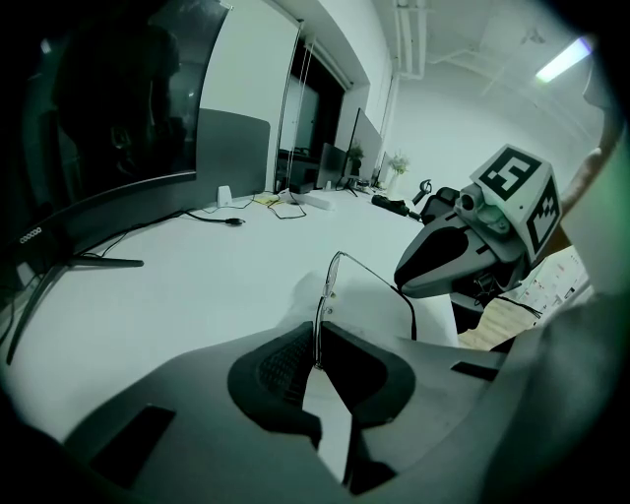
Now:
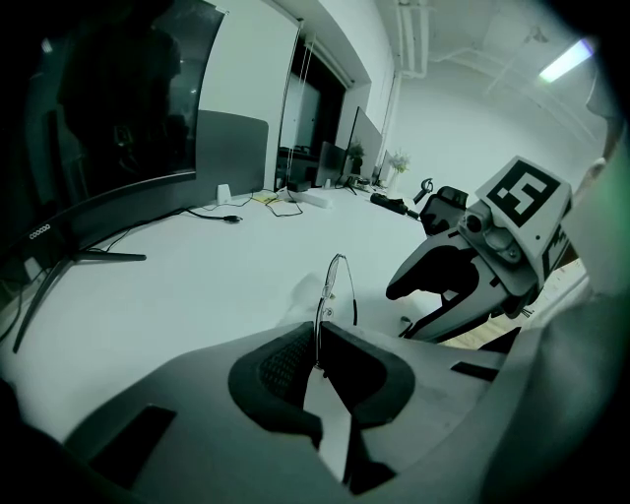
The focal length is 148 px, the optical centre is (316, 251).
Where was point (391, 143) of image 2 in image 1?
[390, 144]
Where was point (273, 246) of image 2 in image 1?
[277, 249]
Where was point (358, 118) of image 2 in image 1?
[359, 119]
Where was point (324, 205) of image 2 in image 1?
[327, 207]
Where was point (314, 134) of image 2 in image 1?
[313, 136]
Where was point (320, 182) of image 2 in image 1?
[321, 184]
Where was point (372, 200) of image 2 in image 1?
[374, 201]
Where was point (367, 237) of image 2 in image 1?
[372, 239]
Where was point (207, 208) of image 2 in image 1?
[207, 210]
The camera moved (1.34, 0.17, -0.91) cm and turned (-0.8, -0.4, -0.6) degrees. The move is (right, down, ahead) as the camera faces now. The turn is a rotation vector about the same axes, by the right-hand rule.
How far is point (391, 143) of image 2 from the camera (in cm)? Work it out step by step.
Match in image 1: (390, 144)
Lens distortion: too large to triangulate
Depth ≈ 209.5 cm
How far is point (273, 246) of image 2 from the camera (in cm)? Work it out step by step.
Match in image 1: (277, 249)
Lens distortion: small
With the camera's turn undone = (277, 249) rotated by (0.8, 0.4, 0.6) degrees = (278, 247)
Disparity in x = 278 − 273 = 5 px, too small to triangulate
Depth ≈ 27.8 cm
